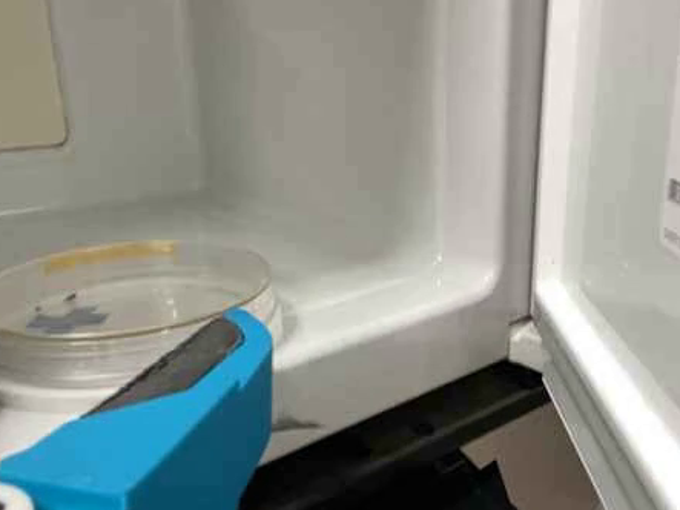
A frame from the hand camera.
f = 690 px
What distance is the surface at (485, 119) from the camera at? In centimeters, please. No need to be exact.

25 centimeters

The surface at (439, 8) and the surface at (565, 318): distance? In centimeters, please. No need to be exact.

13 centimeters

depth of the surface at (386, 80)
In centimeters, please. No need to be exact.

29 centimeters

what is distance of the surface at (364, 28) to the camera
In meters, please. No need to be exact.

0.30 meters

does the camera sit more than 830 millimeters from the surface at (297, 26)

no

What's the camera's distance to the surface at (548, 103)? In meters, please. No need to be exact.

0.21 meters

